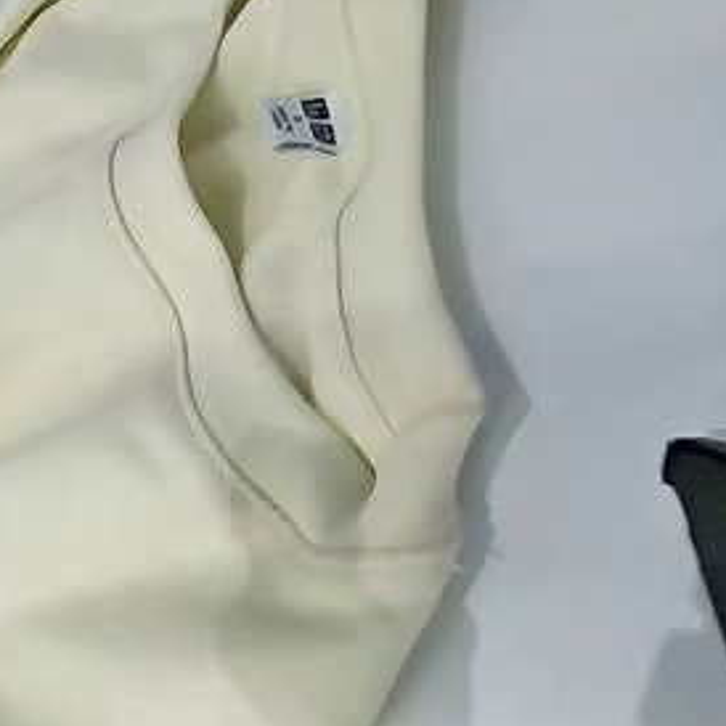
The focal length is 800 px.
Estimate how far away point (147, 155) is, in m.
0.163
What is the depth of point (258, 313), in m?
0.144
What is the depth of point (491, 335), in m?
0.138
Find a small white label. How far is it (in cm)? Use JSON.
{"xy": [295, 128], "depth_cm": 16.1}
